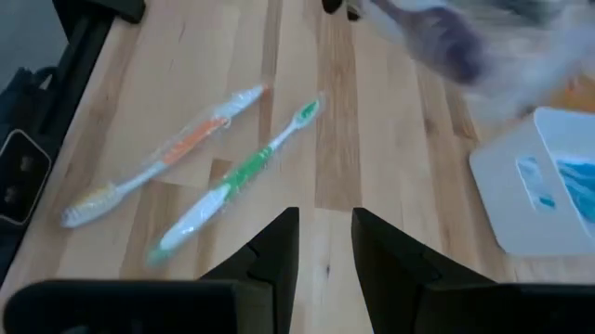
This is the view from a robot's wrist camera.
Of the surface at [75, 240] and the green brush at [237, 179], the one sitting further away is the green brush at [237, 179].
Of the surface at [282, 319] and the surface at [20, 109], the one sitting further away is the surface at [20, 109].
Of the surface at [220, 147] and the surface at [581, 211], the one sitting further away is the surface at [581, 211].
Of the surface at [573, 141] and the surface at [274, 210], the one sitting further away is the surface at [573, 141].
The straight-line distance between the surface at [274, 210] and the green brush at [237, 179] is 3.8 centimeters.
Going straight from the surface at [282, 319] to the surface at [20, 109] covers 19.2 centimeters.
